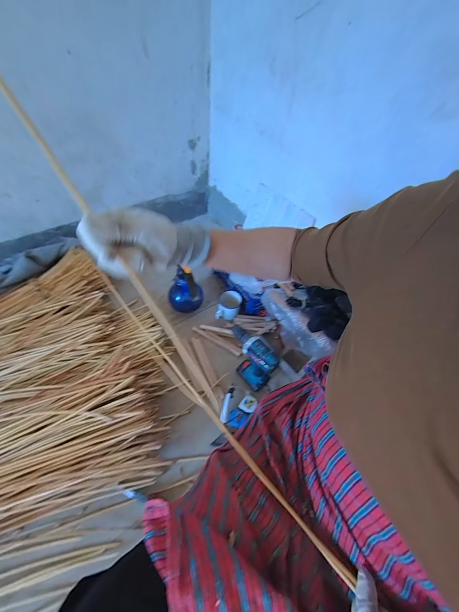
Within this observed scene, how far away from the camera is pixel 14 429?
0.626 metres

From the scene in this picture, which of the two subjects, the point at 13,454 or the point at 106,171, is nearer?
the point at 13,454

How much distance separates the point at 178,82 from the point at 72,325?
978mm

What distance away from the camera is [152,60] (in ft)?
2.933

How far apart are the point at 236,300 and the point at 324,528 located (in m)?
0.780

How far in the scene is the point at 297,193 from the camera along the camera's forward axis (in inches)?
36.07

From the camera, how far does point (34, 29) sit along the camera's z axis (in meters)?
0.717

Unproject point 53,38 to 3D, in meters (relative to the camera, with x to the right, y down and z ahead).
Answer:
(-0.517, -0.788, 0.741)

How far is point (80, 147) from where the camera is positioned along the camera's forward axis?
3.092ft

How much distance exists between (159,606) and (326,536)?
0.694 feet

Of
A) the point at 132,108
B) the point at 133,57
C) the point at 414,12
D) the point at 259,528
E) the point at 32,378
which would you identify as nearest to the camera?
the point at 259,528

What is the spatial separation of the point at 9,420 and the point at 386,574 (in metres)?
0.809

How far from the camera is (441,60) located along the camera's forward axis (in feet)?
1.623

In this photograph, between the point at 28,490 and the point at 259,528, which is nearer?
the point at 259,528

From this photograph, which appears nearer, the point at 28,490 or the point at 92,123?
the point at 28,490

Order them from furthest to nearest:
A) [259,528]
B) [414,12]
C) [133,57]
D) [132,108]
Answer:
[132,108]
[133,57]
[414,12]
[259,528]

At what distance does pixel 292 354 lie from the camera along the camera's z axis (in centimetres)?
92.9

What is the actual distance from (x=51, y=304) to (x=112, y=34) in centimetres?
90.2

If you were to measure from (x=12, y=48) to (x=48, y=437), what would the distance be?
3.546 ft

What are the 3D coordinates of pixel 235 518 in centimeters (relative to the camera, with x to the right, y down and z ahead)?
(0.7, 27.2, 32.2)

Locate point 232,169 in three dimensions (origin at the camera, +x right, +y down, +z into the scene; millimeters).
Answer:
(16, -640, 1183)

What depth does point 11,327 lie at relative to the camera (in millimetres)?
859

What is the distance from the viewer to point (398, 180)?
65.4 cm
